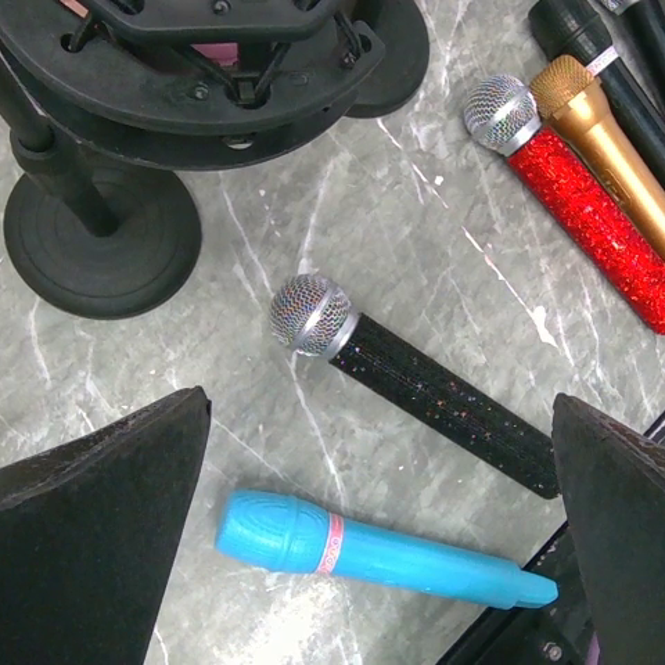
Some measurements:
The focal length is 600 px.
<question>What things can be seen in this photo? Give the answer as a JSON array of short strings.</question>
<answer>["blue microphone", "black glittery microphone", "red glittery microphone", "gold microphone", "black microphones", "black stand with round bases", "gripper fingers", "grey marbled surface"]</answer>
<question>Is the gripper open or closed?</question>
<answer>The gripper is open, with its two dark fingers spread wide apart.</answer>
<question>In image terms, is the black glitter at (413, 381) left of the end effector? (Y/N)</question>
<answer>N</answer>
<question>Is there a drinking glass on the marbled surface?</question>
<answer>No, there is no drinking glass on the surface.</answer>
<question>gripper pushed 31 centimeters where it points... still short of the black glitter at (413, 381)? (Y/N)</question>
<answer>N</answer>
